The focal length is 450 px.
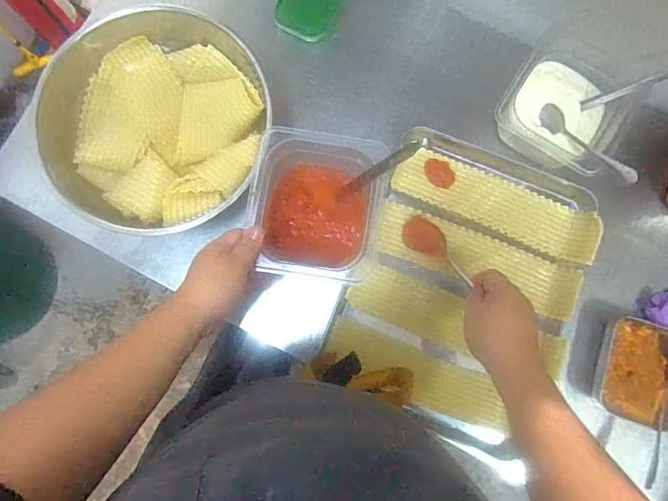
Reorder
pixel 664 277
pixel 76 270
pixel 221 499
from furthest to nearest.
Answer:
pixel 76 270 → pixel 664 277 → pixel 221 499

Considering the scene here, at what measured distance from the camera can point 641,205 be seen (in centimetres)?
67.1

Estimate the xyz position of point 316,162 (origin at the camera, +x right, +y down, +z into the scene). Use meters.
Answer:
(-0.024, -0.123, 0.614)

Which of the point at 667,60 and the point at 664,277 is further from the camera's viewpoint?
the point at 664,277

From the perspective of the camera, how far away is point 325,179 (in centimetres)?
61.9

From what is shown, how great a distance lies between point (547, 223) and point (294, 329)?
1.447 feet

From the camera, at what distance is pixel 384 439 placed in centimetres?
32.7

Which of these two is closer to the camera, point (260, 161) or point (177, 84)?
point (260, 161)

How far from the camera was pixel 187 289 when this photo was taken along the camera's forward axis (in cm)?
45.9

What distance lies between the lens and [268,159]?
54.0 centimetres

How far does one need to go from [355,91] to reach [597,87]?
346mm

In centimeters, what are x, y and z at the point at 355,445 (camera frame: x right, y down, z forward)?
(1.4, 13.2, 31.4)

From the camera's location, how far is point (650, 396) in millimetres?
627

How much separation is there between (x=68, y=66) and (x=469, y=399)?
27.93 inches

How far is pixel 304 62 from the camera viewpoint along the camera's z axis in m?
0.674

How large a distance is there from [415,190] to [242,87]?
29.5 centimetres

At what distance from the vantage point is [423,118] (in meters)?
0.706

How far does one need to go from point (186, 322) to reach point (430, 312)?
1.183ft

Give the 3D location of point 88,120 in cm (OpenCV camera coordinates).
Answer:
(-35.0, -18.5, 62.1)

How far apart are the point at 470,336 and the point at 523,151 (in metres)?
0.314

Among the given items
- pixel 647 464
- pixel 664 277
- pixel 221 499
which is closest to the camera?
pixel 221 499

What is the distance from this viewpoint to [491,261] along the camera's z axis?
67.6cm

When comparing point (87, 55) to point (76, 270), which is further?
point (76, 270)
